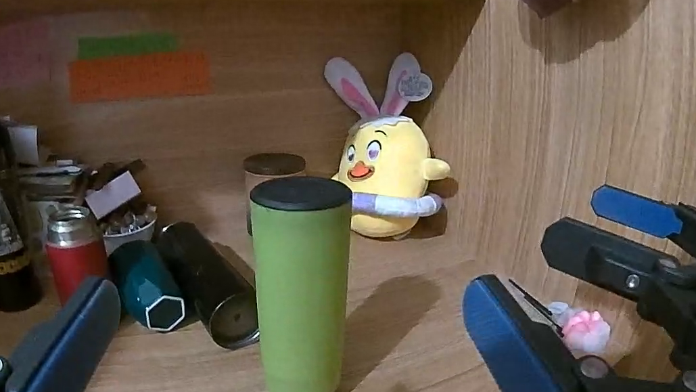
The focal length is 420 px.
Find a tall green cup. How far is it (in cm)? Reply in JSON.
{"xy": [299, 296], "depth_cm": 25.3}
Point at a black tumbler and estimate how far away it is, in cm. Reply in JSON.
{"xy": [207, 288], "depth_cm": 38.2}
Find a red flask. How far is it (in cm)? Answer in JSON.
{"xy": [76, 252], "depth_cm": 34.2}
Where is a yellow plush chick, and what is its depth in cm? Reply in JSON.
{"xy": [387, 183], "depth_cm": 55.8}
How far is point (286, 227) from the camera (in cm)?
24.1
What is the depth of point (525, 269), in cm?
44.6
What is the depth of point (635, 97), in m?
0.288
